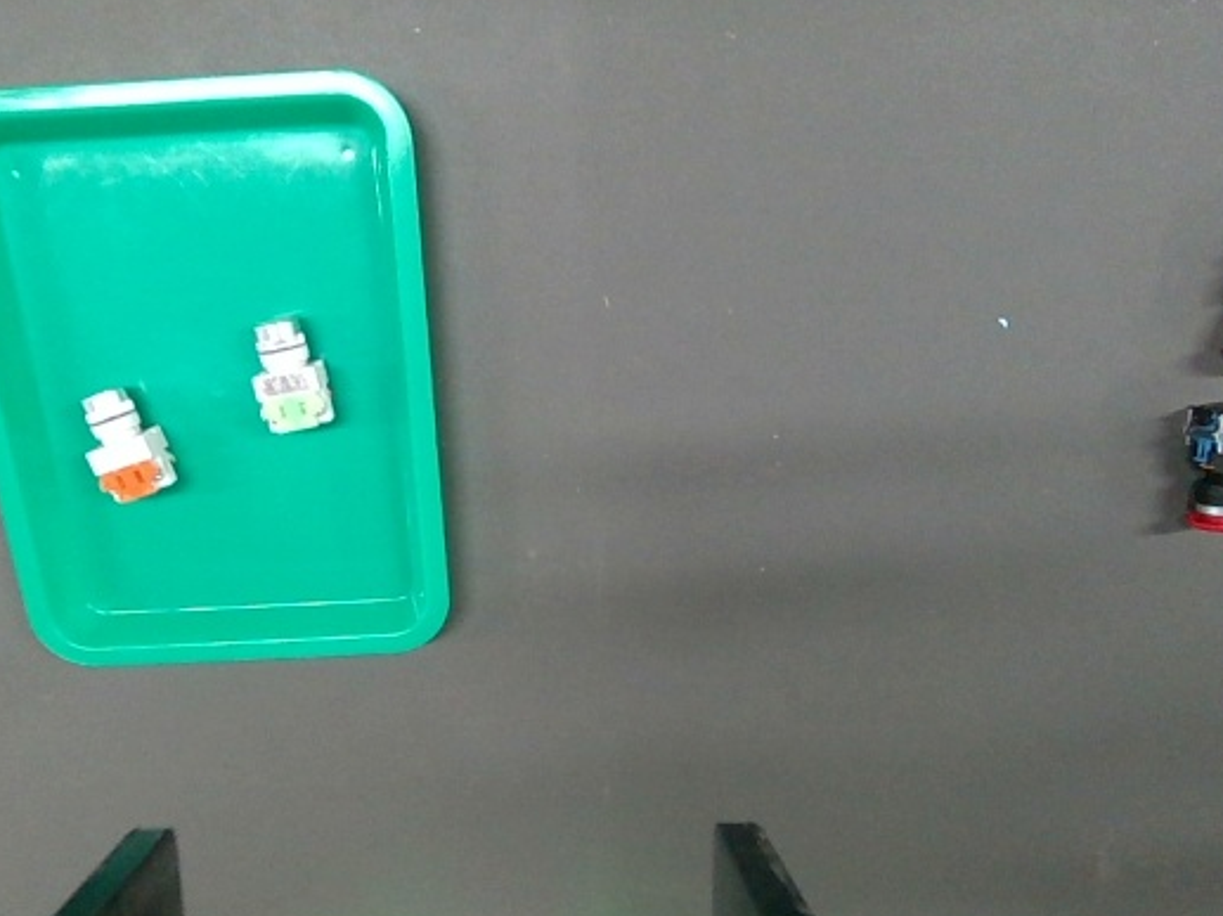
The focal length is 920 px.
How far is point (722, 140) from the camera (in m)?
0.503
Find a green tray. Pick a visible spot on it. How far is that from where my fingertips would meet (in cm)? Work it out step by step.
Where the fingertips would meet: at (451, 887), depth ≈ 16.4 cm
Green tray: at (119, 223), depth ≈ 51.7 cm
Ahead = object depth − fingertip depth = 51.7 − 16.4 = 35.3 cm
Right of the fingertips ≈ -21.0 cm
Down from the fingertips ≈ -24.2 cm
Distance = √(ahead² + right² + down²) = √(35.3² + (-21.0)² + (-24.2)²) = 47.7 cm
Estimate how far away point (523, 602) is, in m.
0.595
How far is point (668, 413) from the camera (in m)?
0.553
